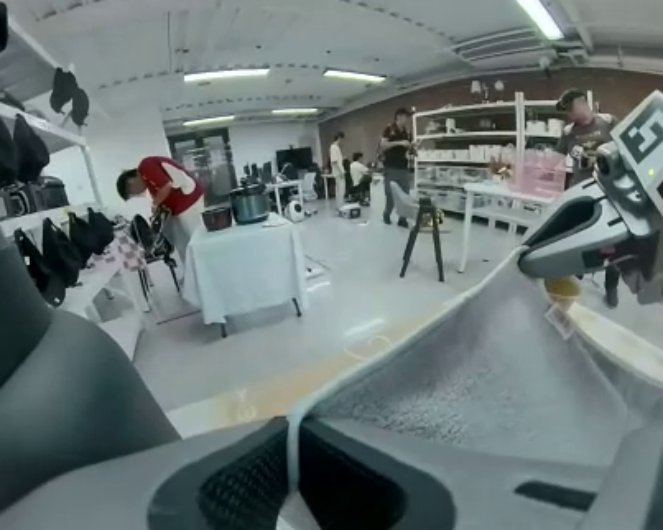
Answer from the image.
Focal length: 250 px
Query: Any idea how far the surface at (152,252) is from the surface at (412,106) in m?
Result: 5.14 metres
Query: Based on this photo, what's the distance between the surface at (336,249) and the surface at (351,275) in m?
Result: 0.76 metres
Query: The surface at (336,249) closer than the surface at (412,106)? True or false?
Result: true
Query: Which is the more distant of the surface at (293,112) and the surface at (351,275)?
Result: the surface at (293,112)
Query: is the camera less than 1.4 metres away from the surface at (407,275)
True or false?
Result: false
